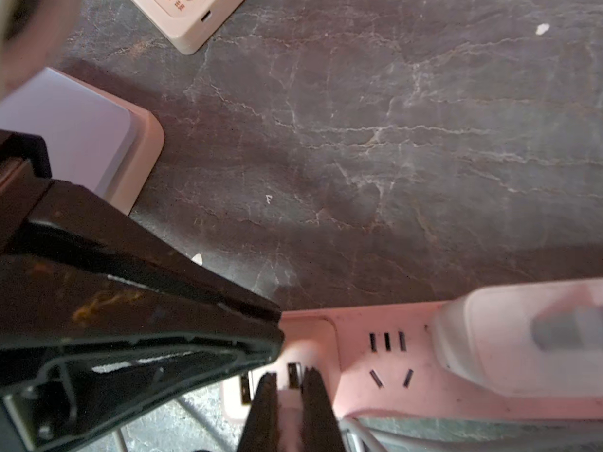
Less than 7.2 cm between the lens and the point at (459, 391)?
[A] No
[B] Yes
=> [A] No
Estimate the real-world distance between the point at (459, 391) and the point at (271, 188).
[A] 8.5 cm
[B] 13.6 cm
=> [B] 13.6 cm
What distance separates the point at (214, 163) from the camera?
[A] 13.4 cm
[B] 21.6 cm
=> [B] 21.6 cm
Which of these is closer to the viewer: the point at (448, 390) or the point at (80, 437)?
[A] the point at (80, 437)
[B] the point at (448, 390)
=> [A] the point at (80, 437)
